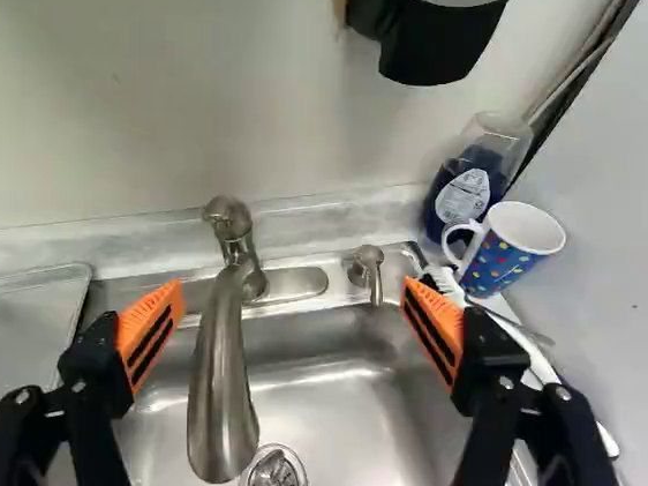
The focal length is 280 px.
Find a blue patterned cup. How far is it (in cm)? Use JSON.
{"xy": [518, 234], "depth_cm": 34.9}
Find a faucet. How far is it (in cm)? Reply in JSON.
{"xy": [221, 416], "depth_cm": 18.2}
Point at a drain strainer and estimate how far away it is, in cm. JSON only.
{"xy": [274, 465], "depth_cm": 46.9}
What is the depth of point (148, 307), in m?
0.14
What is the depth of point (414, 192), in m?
0.47
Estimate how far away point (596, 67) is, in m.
0.29
